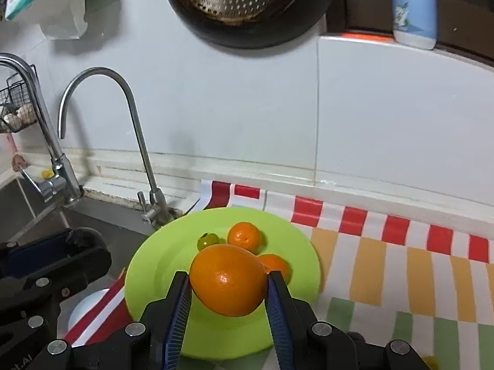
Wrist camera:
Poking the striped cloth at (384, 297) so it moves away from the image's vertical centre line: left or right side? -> left
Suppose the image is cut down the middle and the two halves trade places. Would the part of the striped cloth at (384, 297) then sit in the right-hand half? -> no
